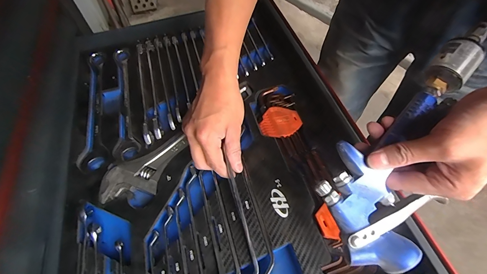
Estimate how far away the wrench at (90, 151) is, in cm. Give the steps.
Edges: (90, 54), (90, 172)
Physical span parallel to the image plane ≈ 21.1 cm
Span in pixels = 172 − 54 = 118 px
Focal length ≈ 250 px
Depth = focal length × physical span / span in pixels = 250 × 21.1 / 118 = 44.7 cm
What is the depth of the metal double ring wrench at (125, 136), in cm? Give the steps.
Edges: (127, 49), (125, 160)
Physical span parallel to the image plane ≈ 20.6 cm
Span in pixels = √((127 − 125)² + (160 − 49)²) = 111 px
Depth = focal length × physical span / span in pixels = 250 × 20.6 / 111 = 46.4 cm
